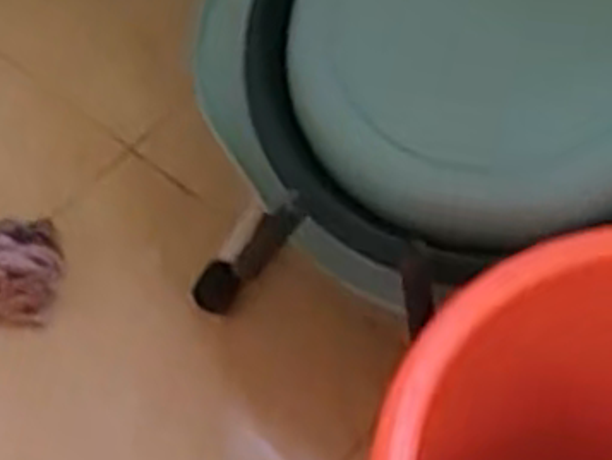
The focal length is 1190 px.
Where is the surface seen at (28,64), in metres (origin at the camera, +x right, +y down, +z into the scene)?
(-0.242, -0.145, 1.025)

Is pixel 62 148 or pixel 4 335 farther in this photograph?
pixel 62 148

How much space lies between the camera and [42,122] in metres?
1.00

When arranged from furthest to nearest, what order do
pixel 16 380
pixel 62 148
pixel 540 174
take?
pixel 62 148, pixel 16 380, pixel 540 174

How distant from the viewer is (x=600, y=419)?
2.411ft

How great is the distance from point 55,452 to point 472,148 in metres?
0.36

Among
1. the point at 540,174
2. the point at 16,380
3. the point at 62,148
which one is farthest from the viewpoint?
the point at 62,148

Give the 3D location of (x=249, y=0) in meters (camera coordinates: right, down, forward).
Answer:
(-0.038, -0.151, 0.790)

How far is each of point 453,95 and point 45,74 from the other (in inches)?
16.32

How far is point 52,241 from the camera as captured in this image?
890 mm

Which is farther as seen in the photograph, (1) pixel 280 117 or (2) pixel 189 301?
(2) pixel 189 301

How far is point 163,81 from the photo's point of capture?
1.00 metres

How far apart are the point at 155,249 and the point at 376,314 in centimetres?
18.2

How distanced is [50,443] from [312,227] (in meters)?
0.26

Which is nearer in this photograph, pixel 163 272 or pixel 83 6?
pixel 163 272

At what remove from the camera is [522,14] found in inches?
30.15

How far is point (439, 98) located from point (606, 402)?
209 mm

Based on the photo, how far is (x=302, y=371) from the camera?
2.908 feet

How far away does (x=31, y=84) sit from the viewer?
101.7 cm

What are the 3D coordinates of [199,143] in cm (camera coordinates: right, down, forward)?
(-8.7, -7.1, 97.1)

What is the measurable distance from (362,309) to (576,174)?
21.8 centimetres

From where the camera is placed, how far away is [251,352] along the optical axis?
0.90 metres

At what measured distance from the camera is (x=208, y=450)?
85.3 cm
